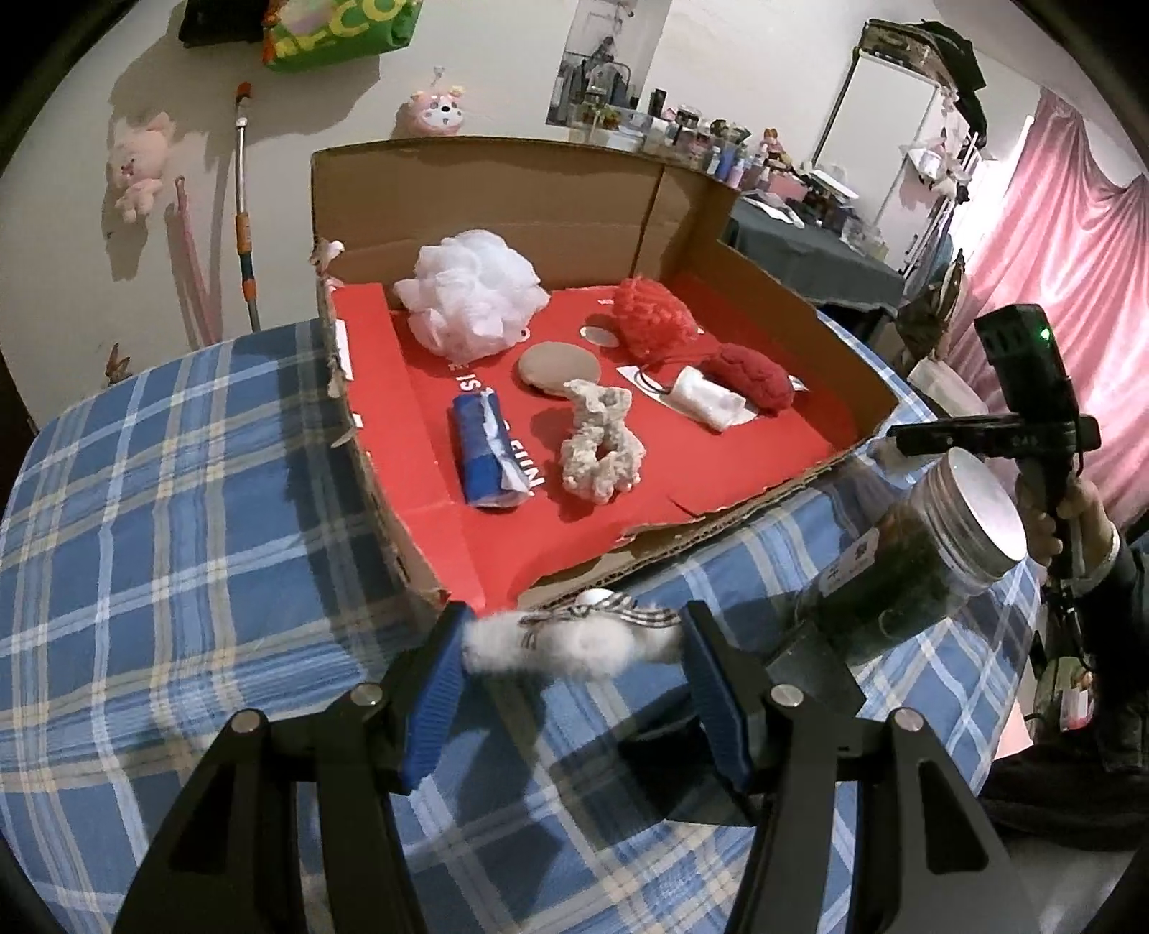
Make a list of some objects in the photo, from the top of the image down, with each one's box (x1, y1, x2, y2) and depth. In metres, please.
- cardboard box: [312, 137, 896, 611], 0.314 m
- red yarn ball: [613, 277, 699, 363], 0.287 m
- brown round disc: [517, 341, 601, 397], 0.274 m
- red yarn ball: [699, 343, 795, 415], 0.311 m
- blue plastic roll: [452, 388, 531, 509], 0.203 m
- glass jar: [796, 448, 1026, 665], 0.155 m

